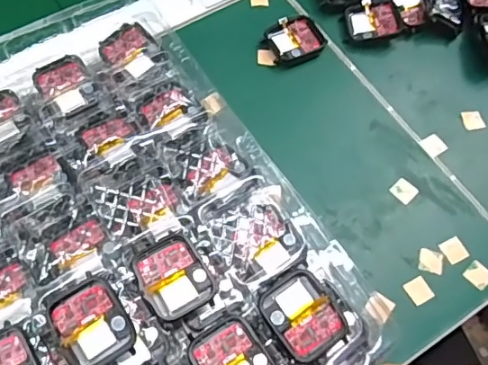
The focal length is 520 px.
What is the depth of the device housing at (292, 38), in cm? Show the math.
Endpoints: (258, 44), (327, 44)
Physical size ≈ 5.5 cm
Size in the image = 327 - 258 = 69 px
Depth = focal length * physical size / size in the image = 520 * 5.5 / 69 = 41.4 cm
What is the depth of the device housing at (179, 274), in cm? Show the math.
Endpoints: (154, 246), (192, 311)
Physical size ≈ 4.3 cm
Size in the image = sqrt((192 - 154)^2 + (311 - 246)^2) = 75 px
Depth = focal length * physical size / size in the image = 520 * 4.3 / 75 = 29.8 cm
